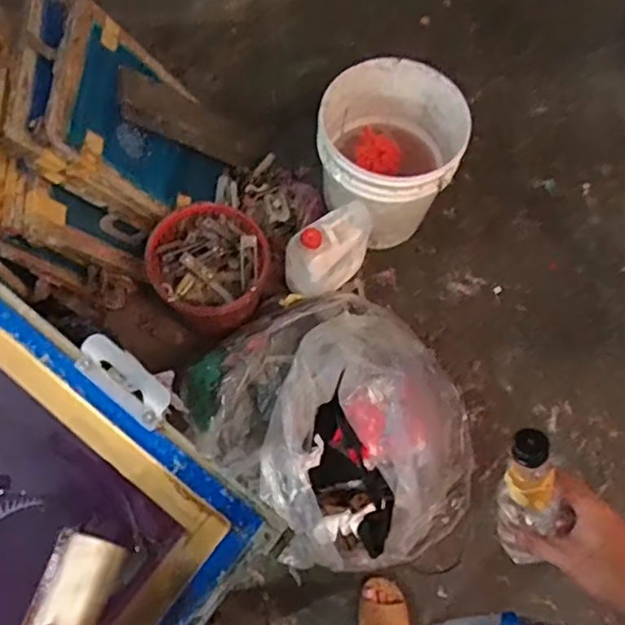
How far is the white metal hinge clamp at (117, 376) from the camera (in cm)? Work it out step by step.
Opposite edges: (82, 342), (165, 414)
Actual size ≈ 12.3 cm
Apparent size = sqrt((165 - 82)^2 + (414 - 342)^2) = 110 px
Focal length ≈ 610 px
Depth = focal length * actual size / apparent size = 610 * 12.3 / 110 = 68.2 cm
